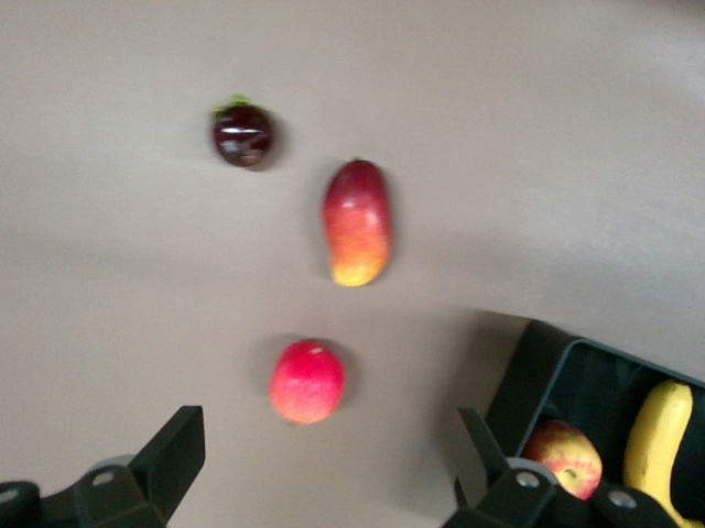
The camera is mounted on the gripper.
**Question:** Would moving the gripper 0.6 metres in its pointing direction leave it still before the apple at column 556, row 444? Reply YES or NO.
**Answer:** NO

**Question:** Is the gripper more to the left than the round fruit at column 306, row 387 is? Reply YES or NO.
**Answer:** NO

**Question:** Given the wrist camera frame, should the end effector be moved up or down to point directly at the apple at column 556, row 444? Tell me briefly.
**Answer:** Down from the camera's view.

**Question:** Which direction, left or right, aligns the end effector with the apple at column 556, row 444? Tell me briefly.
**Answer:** Right for the apple at column 556, row 444.

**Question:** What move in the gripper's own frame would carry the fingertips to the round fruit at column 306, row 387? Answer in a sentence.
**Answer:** Move 0.037 metres to the left, 0.071 metres down and 0.233 metres forward.

